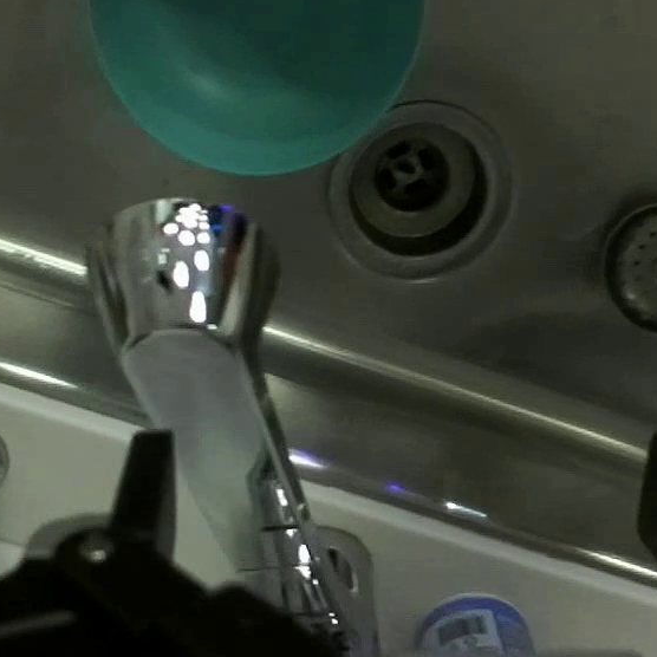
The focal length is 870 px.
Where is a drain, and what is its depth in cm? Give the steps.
Position in the image: (421, 179)
Edge pixels: (353, 255), (490, 130)
Apparent size = √((490 - 353)² + (255 - 130)²) = 185 px
Real size ≈ 11.3 cm
Depth = focal length × real size / apparent size = 870 × 11.3 / 185 = 53.1 cm
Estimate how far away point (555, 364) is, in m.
0.596
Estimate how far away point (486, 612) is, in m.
0.493
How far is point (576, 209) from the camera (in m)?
0.547
